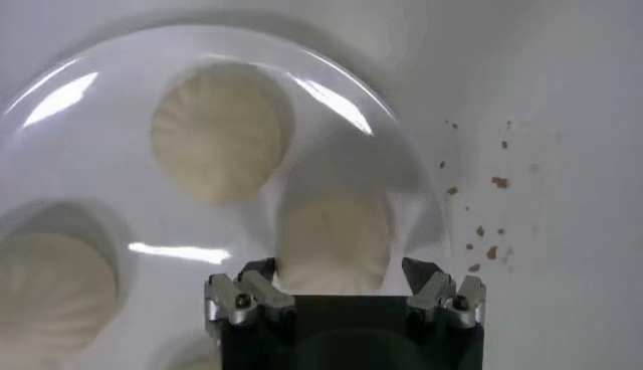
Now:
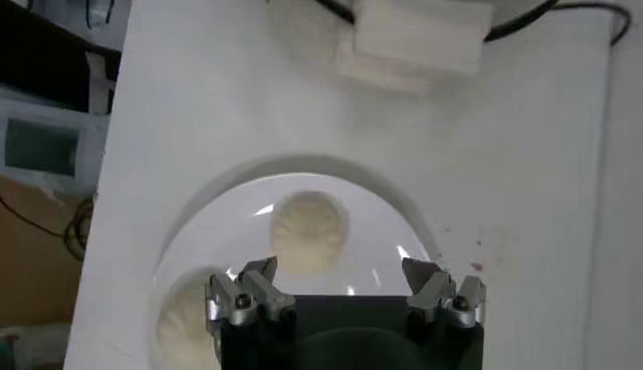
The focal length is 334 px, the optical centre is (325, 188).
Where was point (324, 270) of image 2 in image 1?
[259, 198]
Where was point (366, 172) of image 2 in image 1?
[318, 37]
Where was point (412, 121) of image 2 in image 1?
out of view
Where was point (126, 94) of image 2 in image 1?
out of view
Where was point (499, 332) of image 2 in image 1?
[533, 276]
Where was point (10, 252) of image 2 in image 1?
out of view
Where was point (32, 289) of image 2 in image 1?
out of view
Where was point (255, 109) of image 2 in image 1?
out of view
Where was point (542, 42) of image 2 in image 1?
out of view
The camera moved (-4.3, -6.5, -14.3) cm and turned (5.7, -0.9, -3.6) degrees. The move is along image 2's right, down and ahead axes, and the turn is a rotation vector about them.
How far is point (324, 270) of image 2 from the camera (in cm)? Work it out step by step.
In image 1: (259, 198)
Lens distortion: small
Without the rotation = (259, 198) rotated by (-5.7, 0.9, 3.6) degrees = (262, 227)
Disparity in x = 262 - 324 = -62 px
Pixels from centre = 262 - 325 = -63 px
Depth = (focal length * move right - pixels from centre * move ahead) / disparity = (334 * (-4.3) - (-63) * (-14.3)) / (-62) = (-1436.2 - 900.9) / (-62) = -2337.1 / (-62) = 37.7 cm
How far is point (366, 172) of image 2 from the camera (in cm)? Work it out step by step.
In image 1: (318, 37)
Lens distortion: small
Without the rotation = (318, 37) rotated by (-5.7, 0.9, 3.6) degrees = (332, 75)
Disparity in y = 75 - 172 = -97 px
Pixels from centre = 75 - 188 = -113 px
Depth = (focal length * move down - pixels from centre * move ahead) / disparity = (334 * (-6.5) - (-113) * (-14.3)) / (-97) = (-2171 - 1615.9) / (-97) = -3786.9 / (-97) = 39.0 cm
